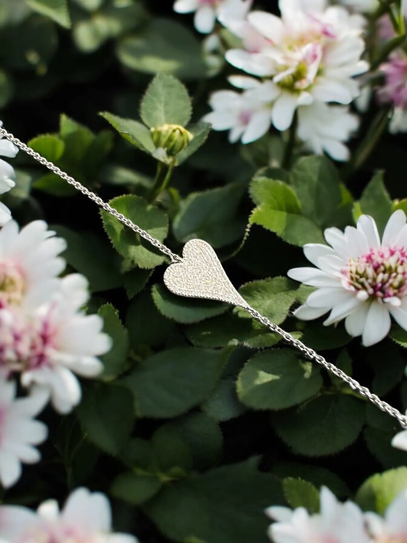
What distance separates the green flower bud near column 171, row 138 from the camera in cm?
26.6 cm
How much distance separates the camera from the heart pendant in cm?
25.7 cm
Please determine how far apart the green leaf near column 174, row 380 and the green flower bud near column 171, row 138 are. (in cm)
6.8 cm
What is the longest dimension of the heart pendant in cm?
2.0 cm
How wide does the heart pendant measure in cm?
1.3 cm
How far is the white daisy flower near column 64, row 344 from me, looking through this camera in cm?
21.6 cm
